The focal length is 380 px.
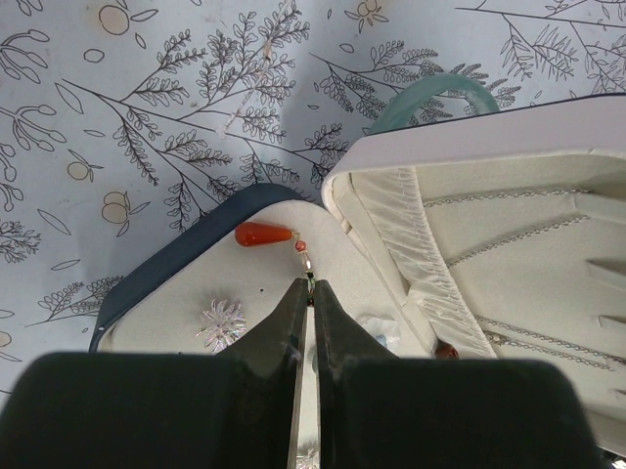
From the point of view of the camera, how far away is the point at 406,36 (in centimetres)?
16.2

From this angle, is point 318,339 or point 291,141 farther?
point 291,141

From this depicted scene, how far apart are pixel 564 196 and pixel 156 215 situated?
143mm

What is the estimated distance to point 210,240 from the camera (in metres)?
0.14

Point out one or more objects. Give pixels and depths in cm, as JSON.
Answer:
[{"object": "red earring", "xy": [261, 234], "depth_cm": 13.7}, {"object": "open case", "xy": [185, 283], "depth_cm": 14.0}]

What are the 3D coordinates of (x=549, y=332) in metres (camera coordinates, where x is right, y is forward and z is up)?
(0.087, 0.139, -0.034)

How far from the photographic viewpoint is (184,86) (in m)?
0.14

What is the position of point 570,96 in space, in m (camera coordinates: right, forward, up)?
(0.140, 0.205, 0.078)

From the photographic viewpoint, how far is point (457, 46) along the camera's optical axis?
0.562 feet

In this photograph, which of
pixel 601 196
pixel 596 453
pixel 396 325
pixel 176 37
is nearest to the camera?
pixel 596 453

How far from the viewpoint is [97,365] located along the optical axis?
0.112ft

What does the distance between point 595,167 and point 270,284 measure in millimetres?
110

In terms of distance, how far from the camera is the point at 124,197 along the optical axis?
15.1 cm

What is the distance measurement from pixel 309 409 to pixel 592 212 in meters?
0.15

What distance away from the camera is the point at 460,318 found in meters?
0.16

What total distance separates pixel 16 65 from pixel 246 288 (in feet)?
0.35

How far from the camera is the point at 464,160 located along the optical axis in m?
0.09

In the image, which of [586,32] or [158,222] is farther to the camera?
[586,32]
